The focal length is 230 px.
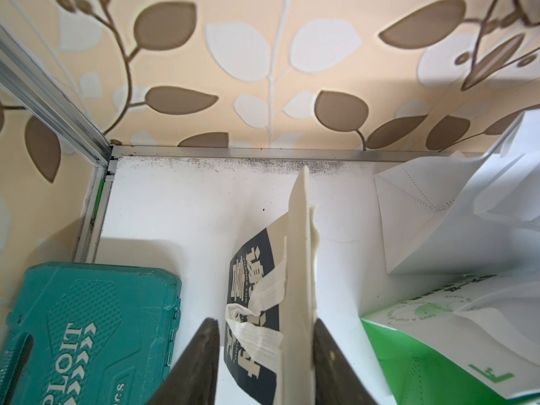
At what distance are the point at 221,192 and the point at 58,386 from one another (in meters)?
0.293

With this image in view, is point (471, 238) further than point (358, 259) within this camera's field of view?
No

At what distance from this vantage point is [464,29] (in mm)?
264

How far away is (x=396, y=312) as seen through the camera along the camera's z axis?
0.307 m

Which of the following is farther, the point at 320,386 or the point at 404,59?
the point at 404,59

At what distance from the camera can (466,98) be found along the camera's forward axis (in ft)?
1.169

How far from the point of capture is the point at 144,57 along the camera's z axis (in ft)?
0.897

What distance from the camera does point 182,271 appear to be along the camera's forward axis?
341 millimetres

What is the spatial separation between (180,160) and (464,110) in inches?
19.08

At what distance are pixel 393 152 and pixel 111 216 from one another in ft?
1.742

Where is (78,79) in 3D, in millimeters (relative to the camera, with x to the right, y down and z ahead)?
(-259, -156, 296)

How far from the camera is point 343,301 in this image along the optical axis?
0.348 metres

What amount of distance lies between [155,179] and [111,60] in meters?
0.170

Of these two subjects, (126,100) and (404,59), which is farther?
(126,100)

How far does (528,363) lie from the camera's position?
0.168 m

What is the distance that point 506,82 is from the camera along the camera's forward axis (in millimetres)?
332

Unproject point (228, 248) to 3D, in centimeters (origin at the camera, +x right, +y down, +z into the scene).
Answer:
(-6.6, 6.9, 35.9)
